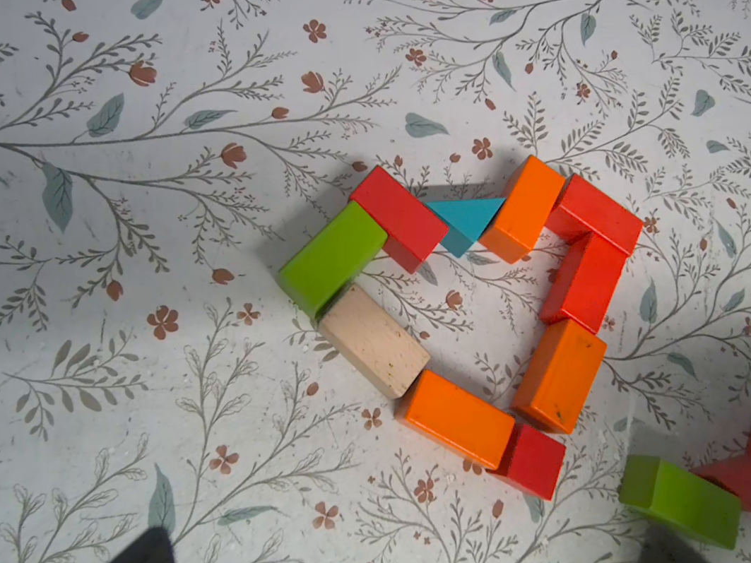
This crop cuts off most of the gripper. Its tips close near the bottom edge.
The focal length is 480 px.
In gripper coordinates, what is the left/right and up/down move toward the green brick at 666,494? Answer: Right 6.1 in; down 5.7 in
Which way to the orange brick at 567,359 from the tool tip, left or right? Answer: Right
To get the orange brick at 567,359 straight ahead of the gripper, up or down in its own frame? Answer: Down
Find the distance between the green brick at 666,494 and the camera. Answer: About 11.0 in
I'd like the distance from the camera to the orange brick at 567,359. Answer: About 11.3 in
